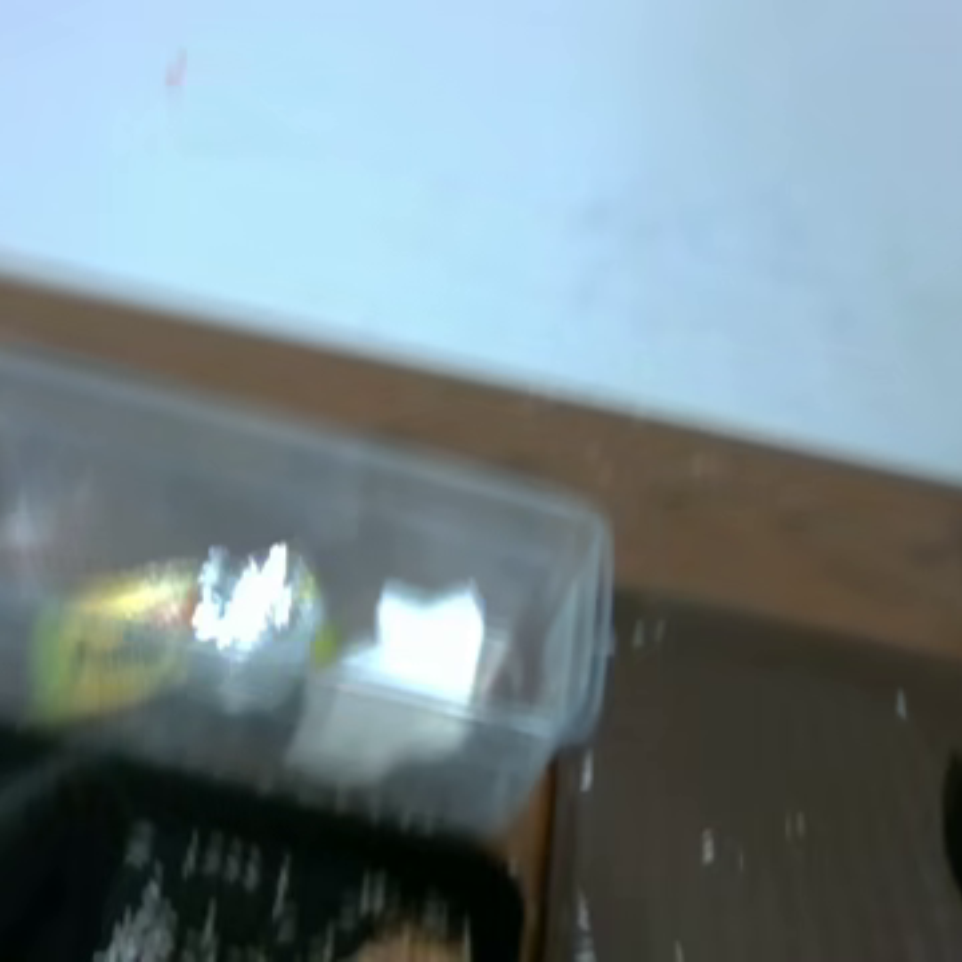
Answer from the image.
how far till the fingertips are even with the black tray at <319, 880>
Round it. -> approx. 17 centimetres
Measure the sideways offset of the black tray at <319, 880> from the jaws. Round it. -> left 9 centimetres
